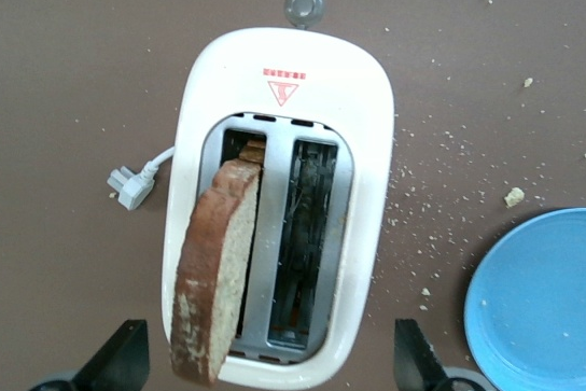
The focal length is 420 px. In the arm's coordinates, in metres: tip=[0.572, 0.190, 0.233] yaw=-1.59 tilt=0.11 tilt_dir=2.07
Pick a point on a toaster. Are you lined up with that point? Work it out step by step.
Toaster: pixel (365, 117)
Spot straight below the gripper: (297, 247)
Error right in the picture ≈ 0.041 m
Error up in the picture ≈ 0.080 m
Picture right, in the arm's axes = (cos(yaw), sin(yaw)) = (cos(-1.59), sin(-1.59)) = (-0.019, -1.000)
Picture up, in the arm's axes = (-sin(yaw), cos(yaw)) = (1.000, -0.019)
Move = error right × picture right + error up × picture up = 0.041 × (-0.019, -1.000) + 0.080 × (1.000, -0.019) = (0.079, -0.043) m
New position = tip + move = (0.572, 0.190) + (0.079, -0.043) = (0.651, 0.147) m
Distance to move = √(0.079² + (-0.043)²) = 0.090 m
Lined up (within 0.02 m)? 0.090 ≥ 0.02, so no
